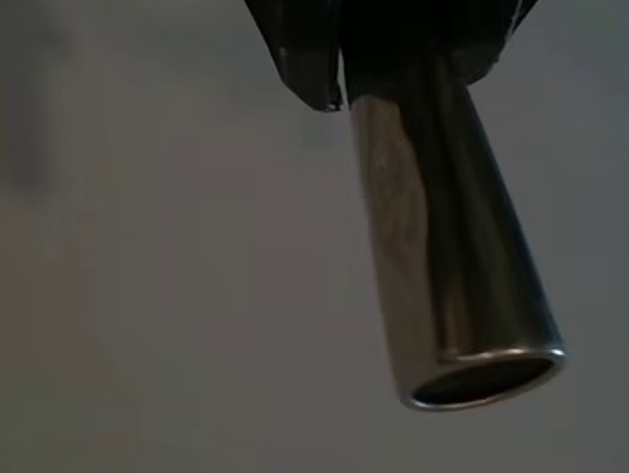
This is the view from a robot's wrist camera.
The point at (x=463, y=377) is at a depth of 3in.
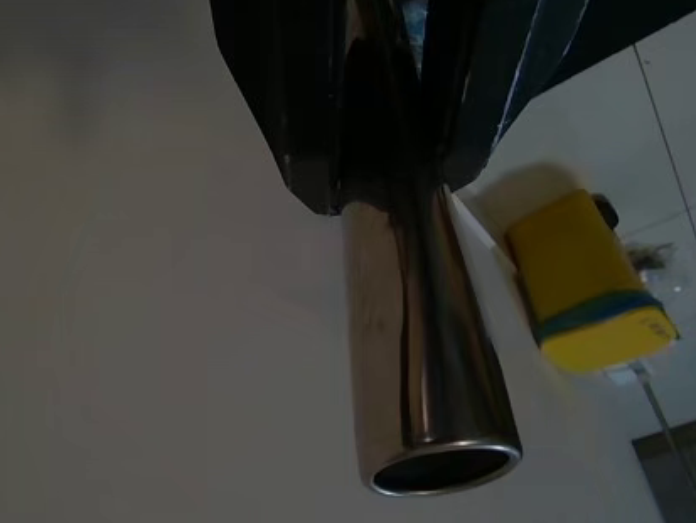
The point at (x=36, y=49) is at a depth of 15in.
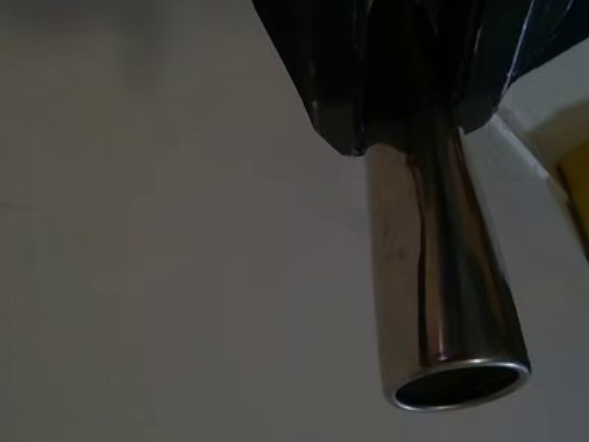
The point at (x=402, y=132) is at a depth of 3in.
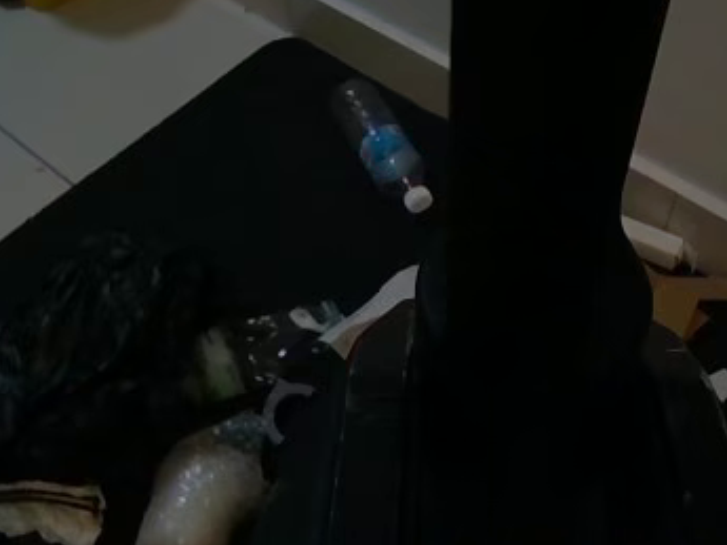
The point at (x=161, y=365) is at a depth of 29in.
